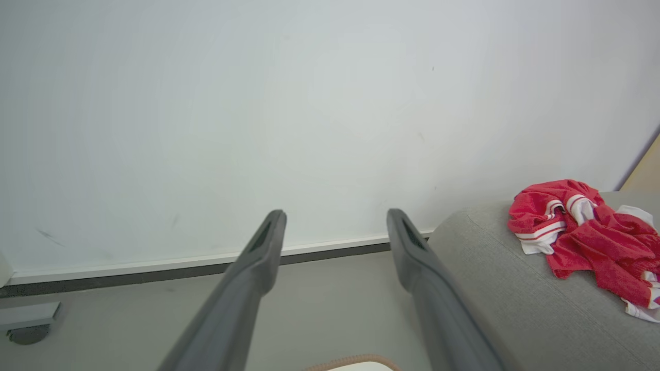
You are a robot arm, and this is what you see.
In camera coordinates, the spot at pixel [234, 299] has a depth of 68 millimetres.
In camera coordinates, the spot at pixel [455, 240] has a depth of 561 millimetres.
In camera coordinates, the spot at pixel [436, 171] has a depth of 786 millimetres.
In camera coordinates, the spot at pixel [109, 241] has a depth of 572 millimetres.
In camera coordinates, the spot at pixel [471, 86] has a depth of 663 millimetres.
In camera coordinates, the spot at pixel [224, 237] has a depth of 668 millimetres.
